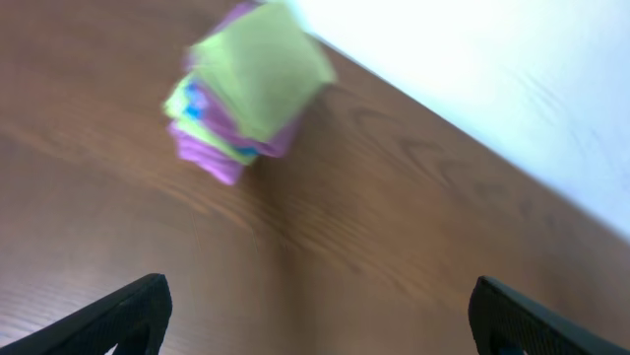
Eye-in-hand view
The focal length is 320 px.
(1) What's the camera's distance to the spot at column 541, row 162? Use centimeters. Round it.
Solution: 72 cm
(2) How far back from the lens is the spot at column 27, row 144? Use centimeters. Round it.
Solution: 35 cm
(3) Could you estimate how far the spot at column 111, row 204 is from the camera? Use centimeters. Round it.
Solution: 38 cm
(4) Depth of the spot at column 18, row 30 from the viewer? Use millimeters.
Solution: 376 mm
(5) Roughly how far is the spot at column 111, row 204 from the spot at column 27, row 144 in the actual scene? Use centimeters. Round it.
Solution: 11 cm
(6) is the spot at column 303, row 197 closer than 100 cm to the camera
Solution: yes
